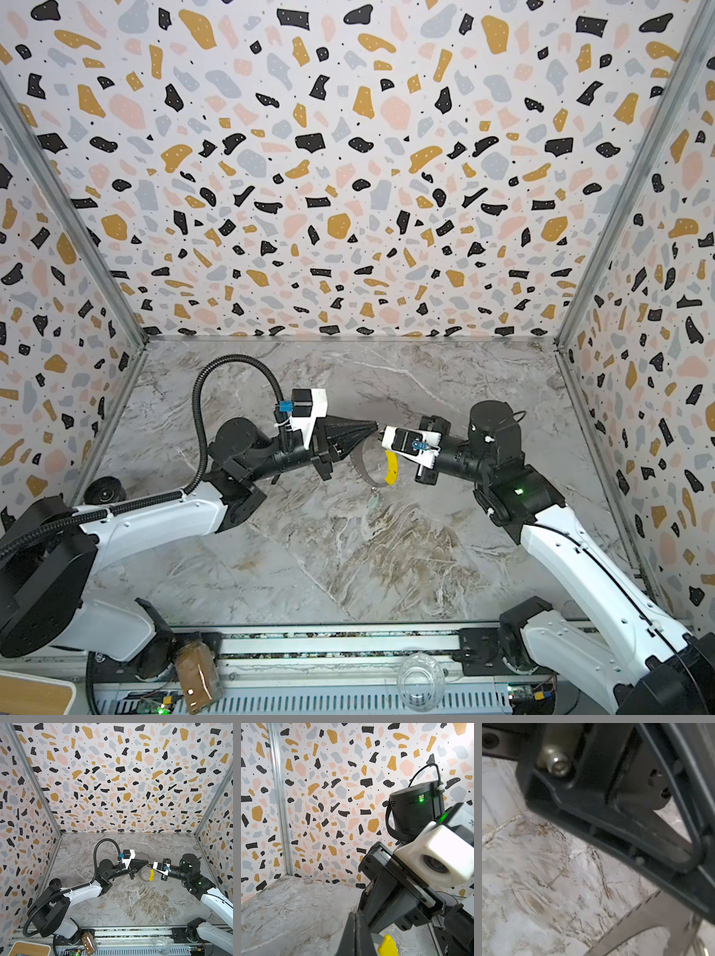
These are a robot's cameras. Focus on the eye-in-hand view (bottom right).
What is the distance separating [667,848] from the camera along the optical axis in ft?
0.253

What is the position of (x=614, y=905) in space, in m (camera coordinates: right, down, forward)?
(0.027, 0.088, 0.426)

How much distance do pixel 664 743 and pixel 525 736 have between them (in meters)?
0.059

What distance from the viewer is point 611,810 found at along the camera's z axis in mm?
99

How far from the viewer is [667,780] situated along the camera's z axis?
6.8 centimetres

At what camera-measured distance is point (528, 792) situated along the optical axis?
0.353 ft

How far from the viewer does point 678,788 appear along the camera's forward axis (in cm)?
6.7

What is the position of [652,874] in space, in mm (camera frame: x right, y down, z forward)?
(15, 9, 76)

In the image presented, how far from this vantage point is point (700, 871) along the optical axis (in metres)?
0.065

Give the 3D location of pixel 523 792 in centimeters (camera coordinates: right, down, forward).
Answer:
(-2.3, -1.5, 10.9)

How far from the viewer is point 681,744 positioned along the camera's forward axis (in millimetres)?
64

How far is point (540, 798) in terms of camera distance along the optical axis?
0.107 meters

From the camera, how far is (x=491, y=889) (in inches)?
15.11

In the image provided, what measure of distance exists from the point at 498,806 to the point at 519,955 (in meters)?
0.199

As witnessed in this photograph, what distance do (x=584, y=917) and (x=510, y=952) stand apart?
9.2 centimetres

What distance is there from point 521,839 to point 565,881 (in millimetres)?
81
